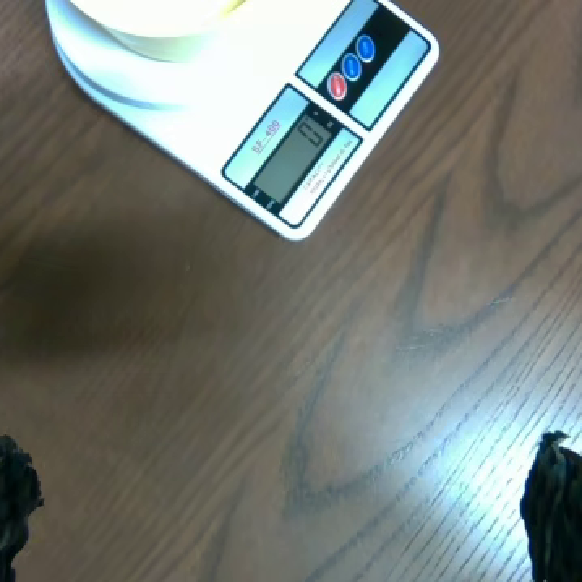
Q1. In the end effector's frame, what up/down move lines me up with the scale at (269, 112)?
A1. up 30 mm

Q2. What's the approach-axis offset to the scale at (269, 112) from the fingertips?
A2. about 247 mm

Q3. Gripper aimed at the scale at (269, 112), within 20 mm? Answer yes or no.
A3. no

